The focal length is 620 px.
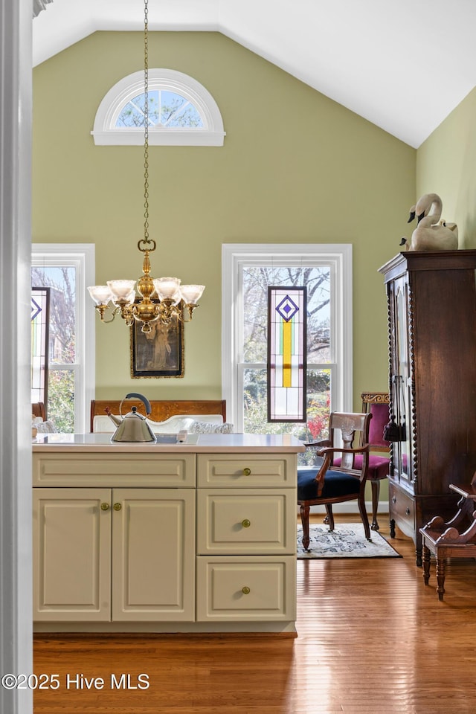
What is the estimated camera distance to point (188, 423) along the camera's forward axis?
5453mm

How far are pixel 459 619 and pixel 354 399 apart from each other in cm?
271

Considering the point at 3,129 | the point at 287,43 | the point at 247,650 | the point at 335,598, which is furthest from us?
the point at 287,43

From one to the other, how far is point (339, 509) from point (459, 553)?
7.21 ft

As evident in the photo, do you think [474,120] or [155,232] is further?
[155,232]

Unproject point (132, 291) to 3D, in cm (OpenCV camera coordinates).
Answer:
(-65, -41, 384)

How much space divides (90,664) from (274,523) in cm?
103

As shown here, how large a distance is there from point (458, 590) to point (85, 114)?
4.94m

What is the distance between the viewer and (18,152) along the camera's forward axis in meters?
1.03

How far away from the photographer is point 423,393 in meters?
4.25

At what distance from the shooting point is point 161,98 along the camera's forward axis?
577cm

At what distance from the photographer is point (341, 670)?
2.70m

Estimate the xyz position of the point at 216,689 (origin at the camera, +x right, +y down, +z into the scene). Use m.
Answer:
(-0.09, 1.35, 2.53)

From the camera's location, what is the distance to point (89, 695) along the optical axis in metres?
2.51

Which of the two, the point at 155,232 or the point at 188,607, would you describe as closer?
the point at 188,607

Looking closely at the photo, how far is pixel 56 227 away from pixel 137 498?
347 cm

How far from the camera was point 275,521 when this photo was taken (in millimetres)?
3043

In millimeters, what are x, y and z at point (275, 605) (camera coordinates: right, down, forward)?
(182, 1205, 3012)

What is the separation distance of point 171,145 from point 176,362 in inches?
78.6

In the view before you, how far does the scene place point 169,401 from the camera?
5660 millimetres

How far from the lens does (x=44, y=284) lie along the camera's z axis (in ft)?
19.1

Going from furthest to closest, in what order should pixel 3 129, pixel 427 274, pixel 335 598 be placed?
pixel 427 274, pixel 335 598, pixel 3 129

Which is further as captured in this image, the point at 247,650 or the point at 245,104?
the point at 245,104
